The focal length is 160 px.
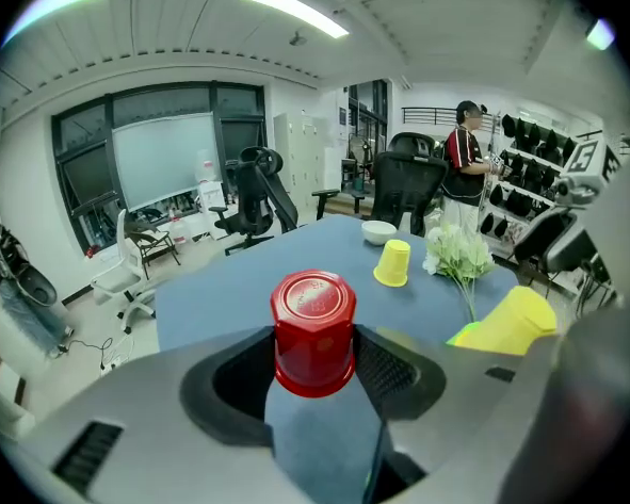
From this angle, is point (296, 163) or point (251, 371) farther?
point (296, 163)

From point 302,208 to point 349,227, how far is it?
2624mm

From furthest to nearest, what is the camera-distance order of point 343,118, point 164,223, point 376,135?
point 376,135 > point 343,118 > point 164,223

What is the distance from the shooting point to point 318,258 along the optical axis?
0.405m

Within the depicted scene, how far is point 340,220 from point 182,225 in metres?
2.305

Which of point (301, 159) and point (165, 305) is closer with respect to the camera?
point (165, 305)

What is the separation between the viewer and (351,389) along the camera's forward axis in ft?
0.518

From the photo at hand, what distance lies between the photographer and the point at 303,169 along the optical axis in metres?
2.770

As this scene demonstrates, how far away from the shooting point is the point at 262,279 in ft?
1.100

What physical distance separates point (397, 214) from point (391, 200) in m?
0.106

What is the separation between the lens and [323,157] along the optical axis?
3010mm

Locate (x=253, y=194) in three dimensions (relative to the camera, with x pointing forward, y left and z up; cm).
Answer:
(136.3, 56.3, 52.6)

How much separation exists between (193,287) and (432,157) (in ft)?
4.134

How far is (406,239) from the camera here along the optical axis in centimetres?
49.3

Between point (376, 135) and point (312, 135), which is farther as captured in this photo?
point (376, 135)

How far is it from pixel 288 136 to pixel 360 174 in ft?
8.287

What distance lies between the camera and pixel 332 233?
0.530 meters

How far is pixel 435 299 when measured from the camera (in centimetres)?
27.0

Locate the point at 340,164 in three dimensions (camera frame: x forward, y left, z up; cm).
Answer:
(344.6, -60.0, 203.5)

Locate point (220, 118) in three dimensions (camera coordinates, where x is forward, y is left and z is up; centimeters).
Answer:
(197.8, 157.8, 223.2)

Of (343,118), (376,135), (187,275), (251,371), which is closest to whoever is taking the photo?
(251,371)

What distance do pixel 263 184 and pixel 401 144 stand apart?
844mm

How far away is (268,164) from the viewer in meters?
0.838
